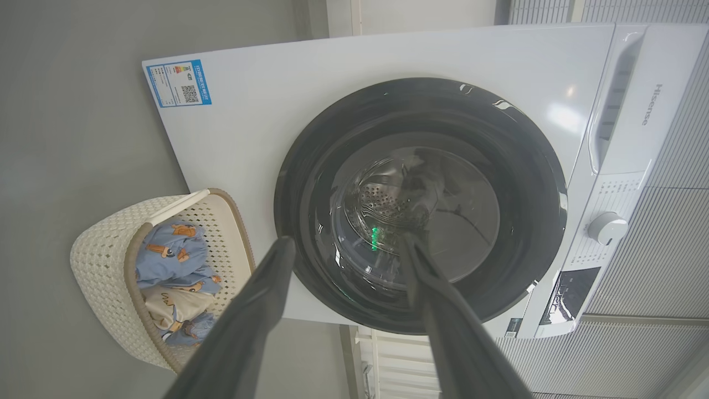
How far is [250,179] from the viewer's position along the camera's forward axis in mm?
512

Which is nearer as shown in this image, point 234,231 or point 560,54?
point 560,54

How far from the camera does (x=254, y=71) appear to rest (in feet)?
1.356

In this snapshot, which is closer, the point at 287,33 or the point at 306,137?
the point at 306,137

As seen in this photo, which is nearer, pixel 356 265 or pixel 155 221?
pixel 155 221

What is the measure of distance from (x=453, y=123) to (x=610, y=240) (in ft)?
1.142

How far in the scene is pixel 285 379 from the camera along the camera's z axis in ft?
3.548

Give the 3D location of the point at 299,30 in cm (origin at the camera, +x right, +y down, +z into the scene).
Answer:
(-23.3, -76.3, 110.3)

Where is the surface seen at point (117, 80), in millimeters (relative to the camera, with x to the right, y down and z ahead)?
(-384, -219, 419)

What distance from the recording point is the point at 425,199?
51.8 centimetres

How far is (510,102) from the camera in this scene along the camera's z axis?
1.257ft

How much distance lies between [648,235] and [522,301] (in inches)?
57.72

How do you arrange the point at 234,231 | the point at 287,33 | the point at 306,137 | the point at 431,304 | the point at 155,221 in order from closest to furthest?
the point at 431,304 < the point at 155,221 < the point at 306,137 < the point at 234,231 < the point at 287,33

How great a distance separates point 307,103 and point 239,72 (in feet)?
0.379

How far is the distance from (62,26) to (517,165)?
0.667 metres

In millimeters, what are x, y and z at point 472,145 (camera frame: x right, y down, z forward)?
(178, -106, 411)

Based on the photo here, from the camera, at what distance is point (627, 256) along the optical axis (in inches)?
57.36

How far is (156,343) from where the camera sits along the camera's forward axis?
354 millimetres

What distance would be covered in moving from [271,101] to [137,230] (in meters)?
0.263

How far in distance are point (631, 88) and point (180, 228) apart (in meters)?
0.732

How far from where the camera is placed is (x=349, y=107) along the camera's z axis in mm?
392

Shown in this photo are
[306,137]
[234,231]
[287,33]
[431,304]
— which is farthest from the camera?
[287,33]

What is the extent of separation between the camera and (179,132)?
19.12 inches
